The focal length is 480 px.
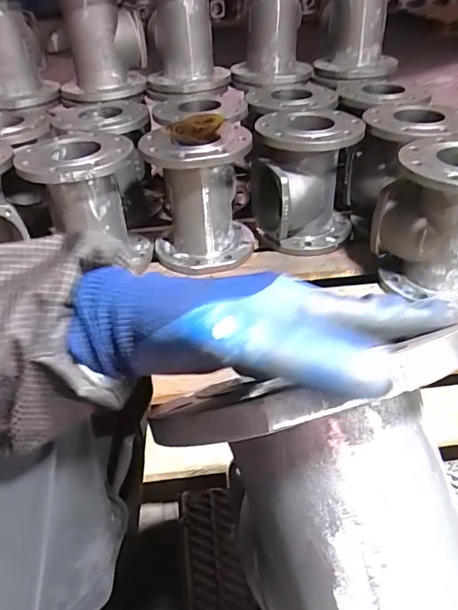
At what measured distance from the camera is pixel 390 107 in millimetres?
977

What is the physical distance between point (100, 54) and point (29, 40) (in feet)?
0.571

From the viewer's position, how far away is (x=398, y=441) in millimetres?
262

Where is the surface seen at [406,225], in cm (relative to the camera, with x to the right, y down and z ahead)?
(30.8, -13.8, 83.2)

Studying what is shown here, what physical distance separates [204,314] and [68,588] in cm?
24.2

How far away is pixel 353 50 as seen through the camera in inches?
45.57

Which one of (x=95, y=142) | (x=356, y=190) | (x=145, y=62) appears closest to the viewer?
(x=95, y=142)

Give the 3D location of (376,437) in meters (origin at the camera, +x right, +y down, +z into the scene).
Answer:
(0.080, 0.072, 0.258)

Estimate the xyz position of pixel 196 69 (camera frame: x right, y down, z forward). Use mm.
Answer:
(-79, -580, 1180)

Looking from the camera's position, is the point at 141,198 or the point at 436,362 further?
the point at 141,198

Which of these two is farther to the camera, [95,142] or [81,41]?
[81,41]

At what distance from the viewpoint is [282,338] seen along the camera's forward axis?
0.197m

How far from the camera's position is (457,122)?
0.884m

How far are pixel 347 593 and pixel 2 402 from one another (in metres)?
0.212

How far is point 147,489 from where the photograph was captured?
712mm

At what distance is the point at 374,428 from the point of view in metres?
0.257

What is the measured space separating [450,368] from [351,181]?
2.915 feet

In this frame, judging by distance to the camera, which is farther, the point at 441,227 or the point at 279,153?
the point at 279,153

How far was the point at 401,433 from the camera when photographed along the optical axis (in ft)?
0.867

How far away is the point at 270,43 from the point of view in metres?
1.181

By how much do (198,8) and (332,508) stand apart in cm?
111.1

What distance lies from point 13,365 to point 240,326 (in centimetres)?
12.8

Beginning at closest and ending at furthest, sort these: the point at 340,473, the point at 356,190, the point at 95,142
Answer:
1. the point at 340,473
2. the point at 95,142
3. the point at 356,190
